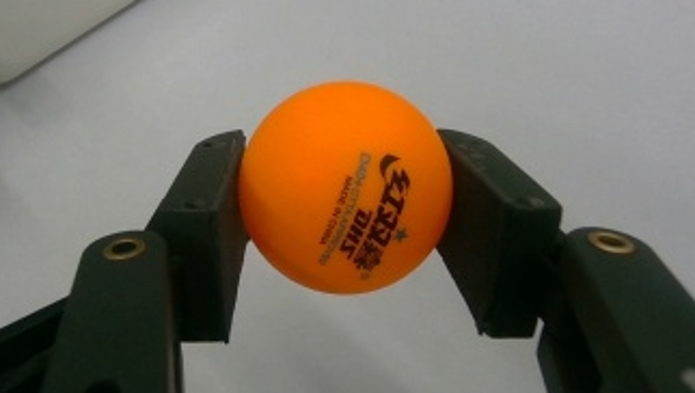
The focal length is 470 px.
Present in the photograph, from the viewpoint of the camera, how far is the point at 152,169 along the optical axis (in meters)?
0.227

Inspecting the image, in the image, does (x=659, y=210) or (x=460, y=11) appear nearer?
(x=659, y=210)

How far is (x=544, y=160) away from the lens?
206mm

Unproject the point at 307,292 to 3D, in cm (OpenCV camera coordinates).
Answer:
(-1.6, 3.7, 18.1)

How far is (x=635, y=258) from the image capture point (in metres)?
0.074

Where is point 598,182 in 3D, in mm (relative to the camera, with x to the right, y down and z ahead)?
(101, -6, 198)

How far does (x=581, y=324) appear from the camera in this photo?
0.227ft

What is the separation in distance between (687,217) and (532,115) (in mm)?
71

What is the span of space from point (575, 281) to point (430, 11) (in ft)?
0.763

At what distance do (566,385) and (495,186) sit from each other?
0.032 m

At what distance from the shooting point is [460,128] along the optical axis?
221 millimetres

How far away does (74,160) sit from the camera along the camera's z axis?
23.7 centimetres

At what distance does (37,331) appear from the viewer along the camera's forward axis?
0.065 metres

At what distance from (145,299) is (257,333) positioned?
0.392 feet

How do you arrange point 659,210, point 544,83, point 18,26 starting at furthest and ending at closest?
point 18,26 > point 544,83 > point 659,210

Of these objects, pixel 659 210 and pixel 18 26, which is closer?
pixel 659 210

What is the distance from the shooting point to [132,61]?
0.921ft

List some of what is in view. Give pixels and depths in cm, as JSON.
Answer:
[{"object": "ball", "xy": [344, 186], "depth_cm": 8.2}]
